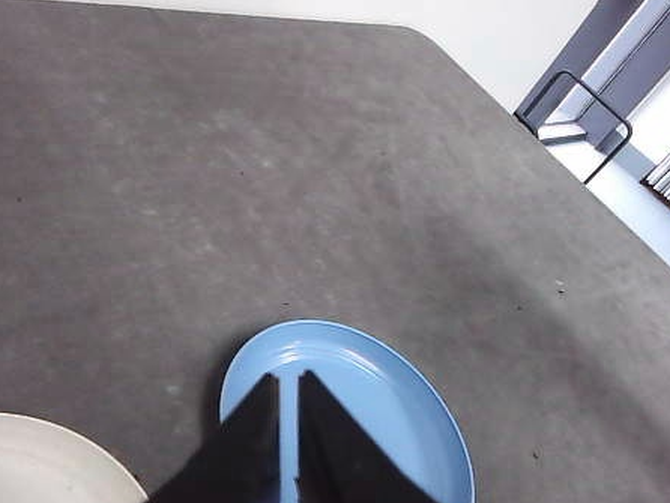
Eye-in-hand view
Q1. Which is nearer to the camera, would you say: the spot at pixel x=479, y=18 or the spot at pixel x=248, y=201?
A1. The spot at pixel x=248, y=201

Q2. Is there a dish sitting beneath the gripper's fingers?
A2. Yes, there is

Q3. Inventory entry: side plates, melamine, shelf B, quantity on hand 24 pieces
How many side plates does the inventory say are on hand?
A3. 24 pieces

Q4. So how far away from us is the spot at pixel x=510, y=207 in this picture?
A4. Approx. 0.909 metres

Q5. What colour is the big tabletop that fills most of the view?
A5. Dark brownish grey

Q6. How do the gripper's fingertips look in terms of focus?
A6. Blurry and out of focus

Q7. What's the depth to the blue plate located at x=383, y=425?
A7. Approx. 0.542 metres

